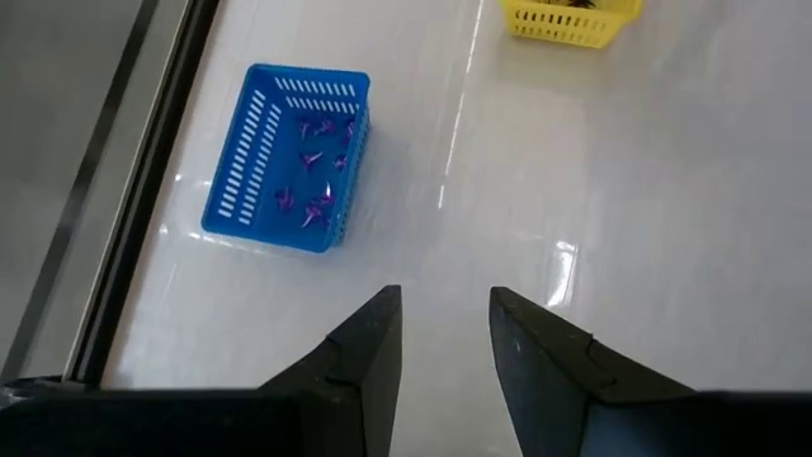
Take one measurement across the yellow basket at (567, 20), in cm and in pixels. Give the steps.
True size ≈ 10.0 cm
Edge pixels: (505, 24), (628, 24)
Size in pixels = 628 − 505 = 123 px
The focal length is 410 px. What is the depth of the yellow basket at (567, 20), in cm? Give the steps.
Depth = focal length × true size / size in pixels = 410 × 10.0 / 123 = 33.3 cm
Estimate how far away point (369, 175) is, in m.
0.381
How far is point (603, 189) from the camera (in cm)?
34.3
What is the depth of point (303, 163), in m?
0.391
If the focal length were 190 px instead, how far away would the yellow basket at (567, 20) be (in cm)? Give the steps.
Depth = focal length × true size / size in pixels = 190 × 10.0 / 123 = 15.4 cm
